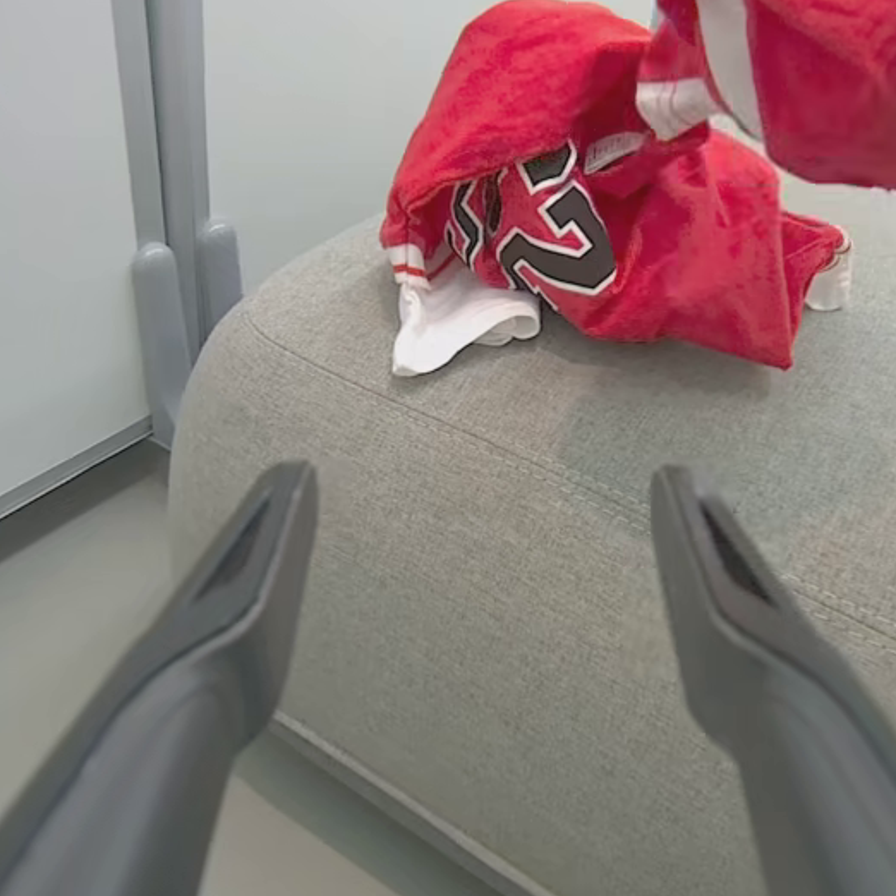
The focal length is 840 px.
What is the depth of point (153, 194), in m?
0.65
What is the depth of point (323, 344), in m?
0.40
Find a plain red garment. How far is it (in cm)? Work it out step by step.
Position in the image: (599, 217)
Edges: (420, 123), (842, 238)
Size in pixels = √((842 - 420)² + (238 - 123)²) = 437 px
Real size ≈ 19.5 cm
Depth = focal length × real size / size in pixels = 840 × 19.5 / 437 = 37.5 cm
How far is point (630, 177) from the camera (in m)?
0.35
